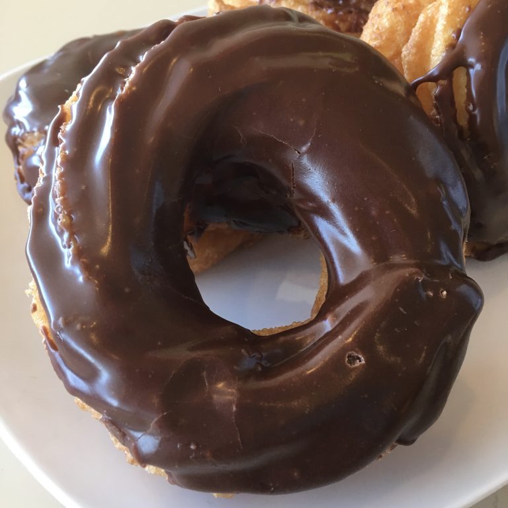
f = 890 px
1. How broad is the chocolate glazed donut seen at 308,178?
3.5 inches.
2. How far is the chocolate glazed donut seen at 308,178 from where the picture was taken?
6.8 inches.
